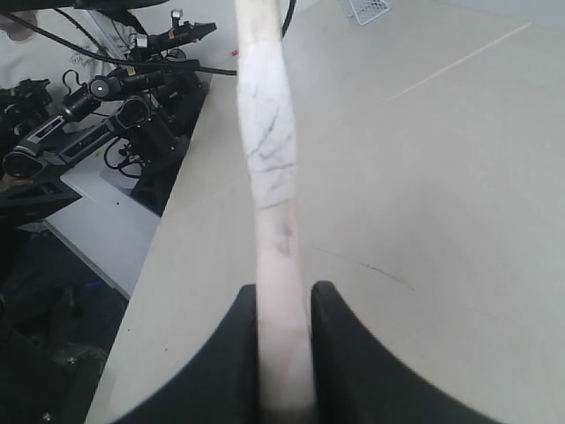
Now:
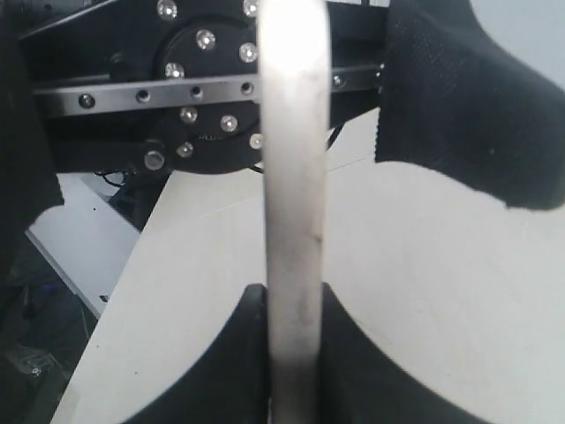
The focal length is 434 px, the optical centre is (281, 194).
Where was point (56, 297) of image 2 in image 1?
[98, 293]
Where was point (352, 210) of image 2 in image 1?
[364, 164]
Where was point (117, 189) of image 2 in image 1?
[136, 181]
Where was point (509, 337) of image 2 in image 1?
[537, 266]
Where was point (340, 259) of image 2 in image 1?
[355, 213]
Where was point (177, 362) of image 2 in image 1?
[204, 334]
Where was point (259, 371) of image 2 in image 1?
on the gripper
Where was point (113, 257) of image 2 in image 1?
[142, 248]
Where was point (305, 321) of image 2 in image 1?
moved
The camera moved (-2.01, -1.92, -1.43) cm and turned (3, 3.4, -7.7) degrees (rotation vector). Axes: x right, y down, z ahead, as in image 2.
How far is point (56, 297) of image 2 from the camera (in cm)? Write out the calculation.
Match in image 1: (98, 293)
Lens distortion: small
With the camera's turn undone = (98, 293) rotated by (-3, -3.4, 7.7) degrees = (51, 292)
Shift in x = 51 − 56 = -5 px, too small to triangulate
Depth by eye ≈ 210.7 cm
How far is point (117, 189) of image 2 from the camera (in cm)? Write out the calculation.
Match in image 1: (136, 181)
Lens distortion: small
With the camera's turn undone = (136, 181) rotated by (-3, -3.4, 7.7) degrees = (109, 182)
Shift in x = 109 − 117 = -8 px, too small to triangulate
Depth by eye ≈ 131.1 cm
